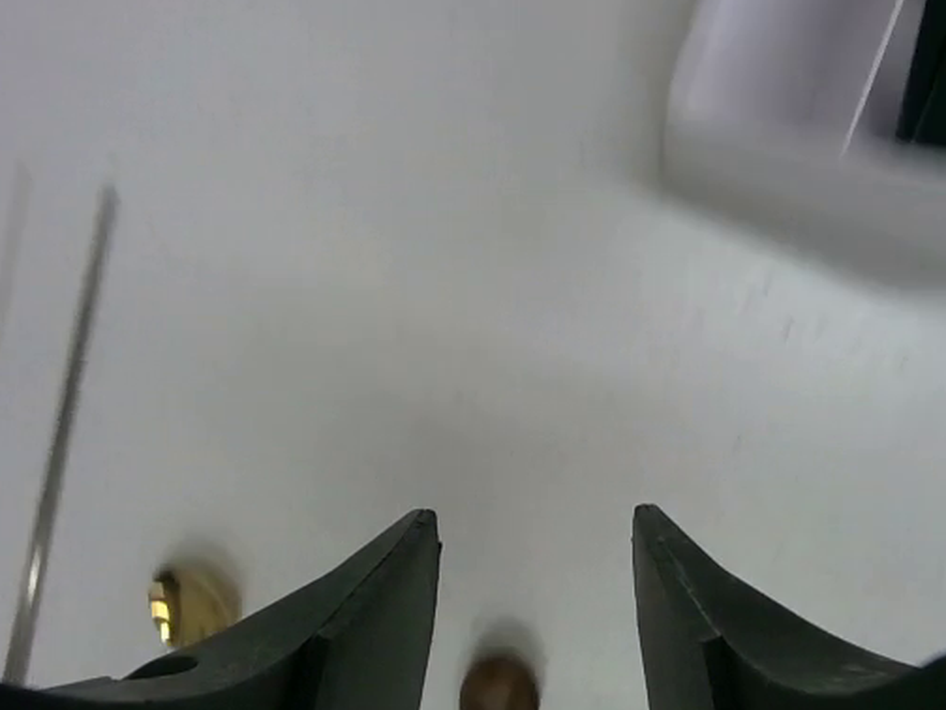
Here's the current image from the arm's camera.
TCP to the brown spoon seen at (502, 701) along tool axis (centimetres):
2.3
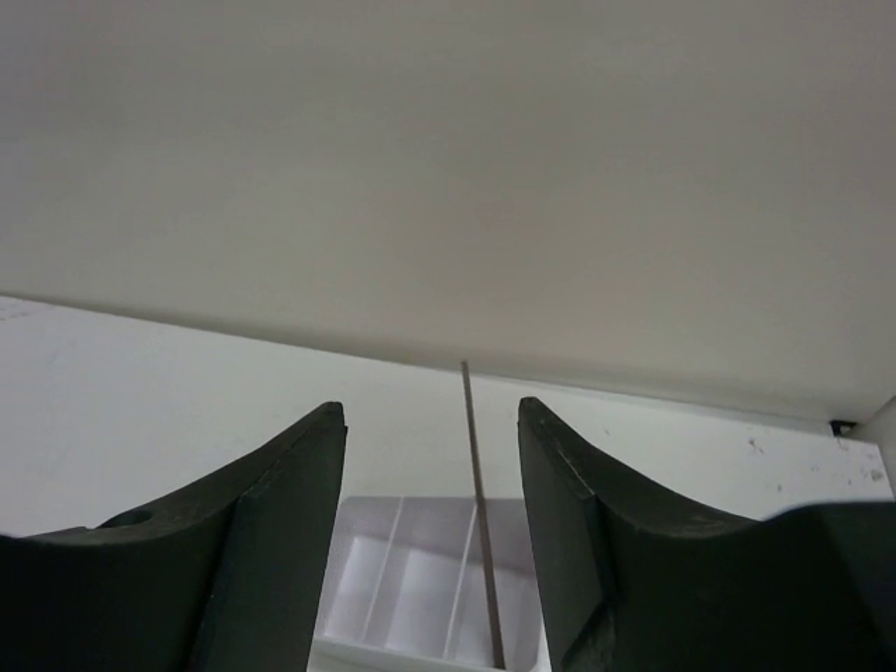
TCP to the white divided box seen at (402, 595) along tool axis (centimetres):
3.8
